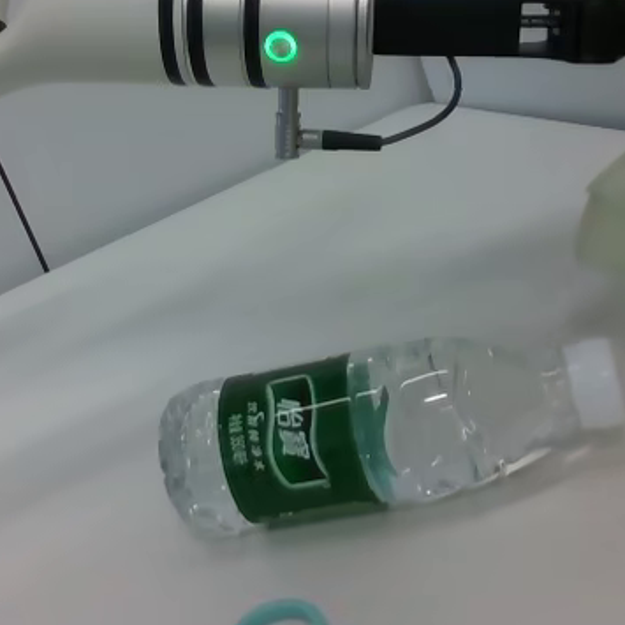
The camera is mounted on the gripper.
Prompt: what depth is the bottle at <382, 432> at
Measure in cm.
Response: Approximately 39.5 centimeters.

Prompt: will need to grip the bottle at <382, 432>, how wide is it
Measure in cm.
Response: Approximately 6.0 centimeters.

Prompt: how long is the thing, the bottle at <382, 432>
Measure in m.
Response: Approximately 0.176 meters.

